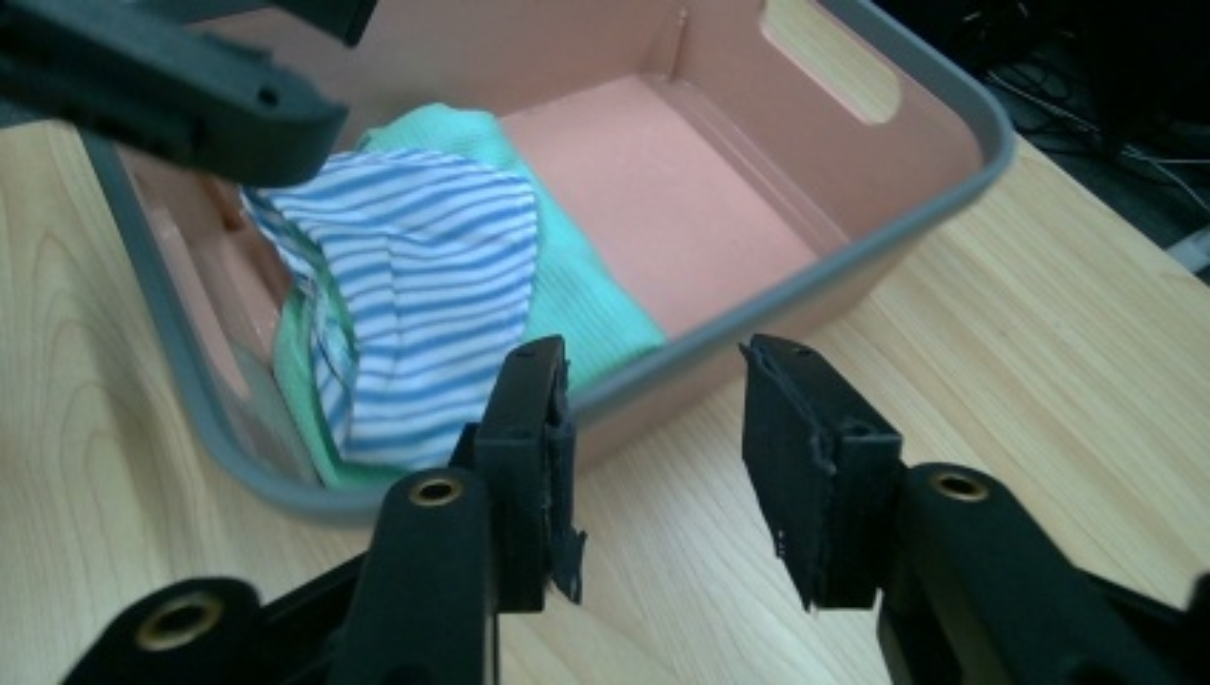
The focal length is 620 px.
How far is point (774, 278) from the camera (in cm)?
27.9
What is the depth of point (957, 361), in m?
0.28
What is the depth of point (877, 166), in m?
0.27
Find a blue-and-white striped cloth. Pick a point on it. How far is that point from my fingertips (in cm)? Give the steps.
Where the fingertips would meet: at (653, 378), depth ≈ 11.2 cm
Blue-and-white striped cloth: at (400, 235), depth ≈ 23.5 cm
Ahead = object depth − fingertip depth = 23.5 − 11.2 = 12.3 cm
Right of the fingertips ≈ -8.6 cm
Down from the fingertips ≈ -4.7 cm
Distance = √(ahead² + right² + down²) = √(12.3² + (-8.6)² + (-4.7)²) = 15.7 cm
